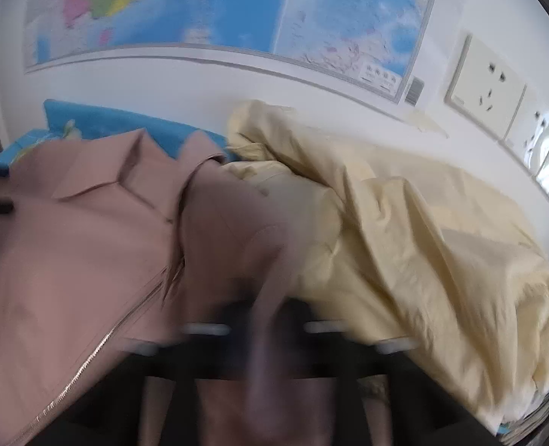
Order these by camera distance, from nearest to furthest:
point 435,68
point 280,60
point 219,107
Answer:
point 435,68, point 280,60, point 219,107

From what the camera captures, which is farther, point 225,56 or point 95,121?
point 95,121

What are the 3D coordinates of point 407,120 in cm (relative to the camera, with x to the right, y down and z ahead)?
(12.3, -9.4, 17.5)

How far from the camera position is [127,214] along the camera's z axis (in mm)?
143

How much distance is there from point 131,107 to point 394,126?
0.334 metres

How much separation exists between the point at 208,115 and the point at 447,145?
256mm

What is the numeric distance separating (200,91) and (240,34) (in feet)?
0.265

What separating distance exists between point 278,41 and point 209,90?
94mm

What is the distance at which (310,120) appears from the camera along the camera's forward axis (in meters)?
0.211

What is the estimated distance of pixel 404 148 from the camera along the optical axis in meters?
0.193

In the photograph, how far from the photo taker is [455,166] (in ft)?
0.588

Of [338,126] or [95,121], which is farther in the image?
[95,121]

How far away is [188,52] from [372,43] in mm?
188

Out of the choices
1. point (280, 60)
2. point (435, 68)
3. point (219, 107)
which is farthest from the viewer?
point (219, 107)

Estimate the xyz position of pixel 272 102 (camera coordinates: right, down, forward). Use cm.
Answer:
(-0.1, -11.9, 21.1)

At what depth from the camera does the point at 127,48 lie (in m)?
0.201

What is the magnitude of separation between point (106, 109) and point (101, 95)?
0.100 feet

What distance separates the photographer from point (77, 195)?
135 millimetres

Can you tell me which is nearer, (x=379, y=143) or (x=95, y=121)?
(x=379, y=143)

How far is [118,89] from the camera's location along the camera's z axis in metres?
0.246

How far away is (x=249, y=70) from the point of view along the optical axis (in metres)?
0.195

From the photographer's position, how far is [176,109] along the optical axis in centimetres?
24.7

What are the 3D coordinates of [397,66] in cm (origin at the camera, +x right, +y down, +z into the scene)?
(10.7, -13.4, 14.7)
